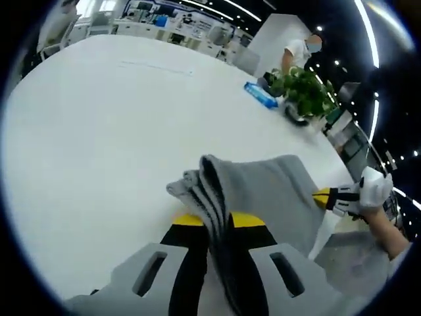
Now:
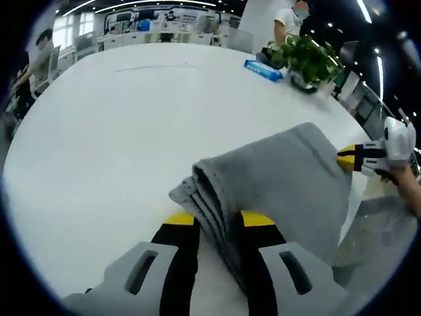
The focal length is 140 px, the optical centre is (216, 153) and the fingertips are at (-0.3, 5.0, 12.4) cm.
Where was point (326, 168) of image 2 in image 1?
[303, 199]
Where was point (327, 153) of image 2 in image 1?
[305, 187]
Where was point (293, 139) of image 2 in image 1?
[276, 168]
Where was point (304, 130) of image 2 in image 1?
[288, 161]
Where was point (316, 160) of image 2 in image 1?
[295, 191]
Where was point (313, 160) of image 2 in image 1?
[292, 191]
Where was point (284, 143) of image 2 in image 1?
[268, 170]
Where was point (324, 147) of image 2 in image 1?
[304, 180]
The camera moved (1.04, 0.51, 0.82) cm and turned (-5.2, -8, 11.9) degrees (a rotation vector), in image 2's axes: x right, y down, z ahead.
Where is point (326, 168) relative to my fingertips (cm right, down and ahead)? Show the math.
In image 1: (303, 199)
Lens distortion: too large to triangulate
Estimated depth ~ 18.9 cm
Right of the camera ~ 19.5 cm
Down from the camera ~ 2.5 cm
Offset = (right, down, depth) - fingertips = (19.5, 2.5, 18.9) - (-0.3, 5.0, 12.4) = (19.8, -2.5, 6.5) cm
Between the fingers? no
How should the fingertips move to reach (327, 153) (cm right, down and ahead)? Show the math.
In image 1: (305, 187)
Lens distortion: too large to triangulate
Estimated depth ~ 22.1 cm
Right of the camera ~ 22.9 cm
Down from the camera ~ 0.0 cm
Offset = (right, down, depth) - fingertips = (22.9, 0.0, 22.1) - (-0.3, 5.0, 12.4) = (23.2, -5.0, 9.7) cm
Between the fingers? no
